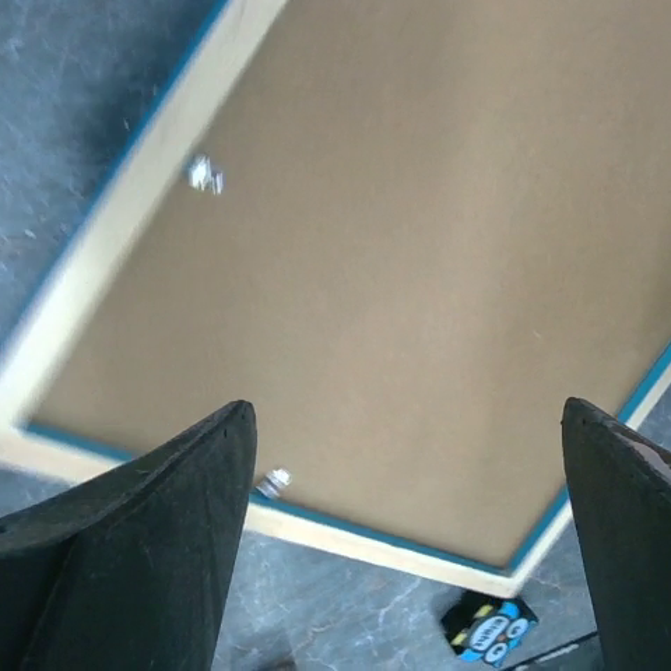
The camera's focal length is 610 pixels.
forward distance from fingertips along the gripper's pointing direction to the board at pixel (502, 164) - 15.9 cm.
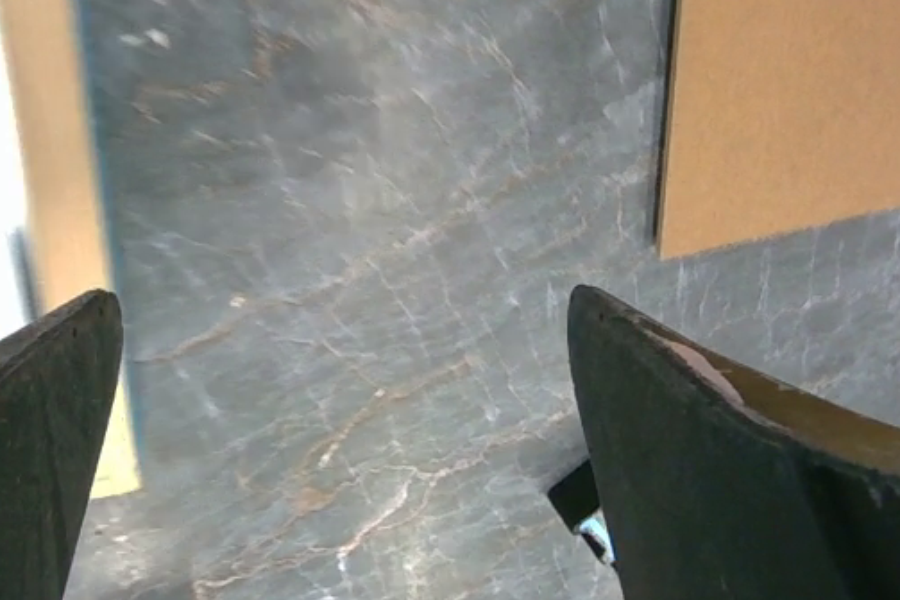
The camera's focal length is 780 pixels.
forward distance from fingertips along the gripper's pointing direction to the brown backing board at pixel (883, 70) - 10.4 cm.
